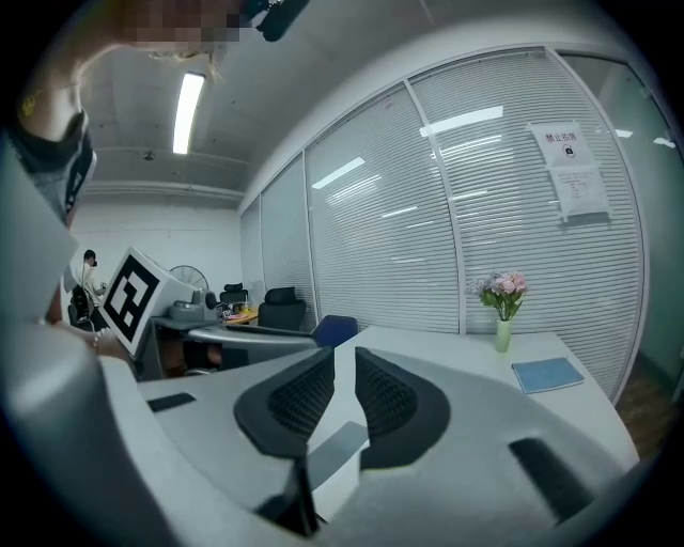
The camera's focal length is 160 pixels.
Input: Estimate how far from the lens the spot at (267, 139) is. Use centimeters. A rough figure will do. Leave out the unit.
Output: 199
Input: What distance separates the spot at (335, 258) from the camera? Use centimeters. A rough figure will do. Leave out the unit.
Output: 120
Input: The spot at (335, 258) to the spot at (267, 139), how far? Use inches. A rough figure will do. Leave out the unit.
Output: 95
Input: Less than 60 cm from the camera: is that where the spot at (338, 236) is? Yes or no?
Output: No.
